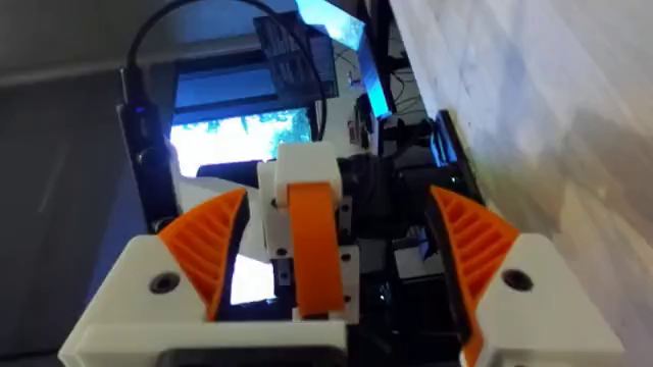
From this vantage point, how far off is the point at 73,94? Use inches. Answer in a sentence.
The point at 73,94 has a depth from the camera of 116.0 inches.

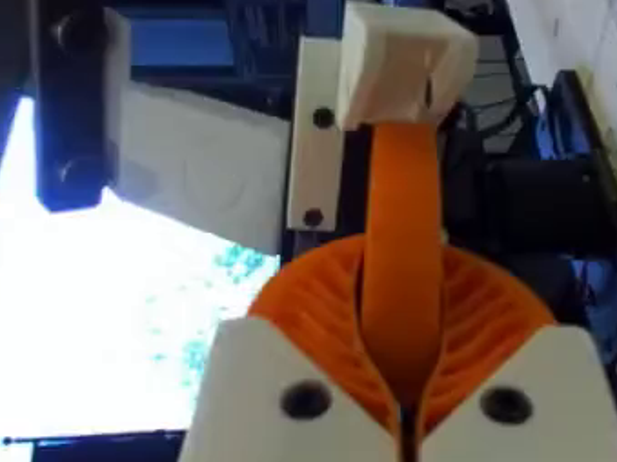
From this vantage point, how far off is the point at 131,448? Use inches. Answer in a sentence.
The point at 131,448 has a depth from the camera of 74.4 inches.

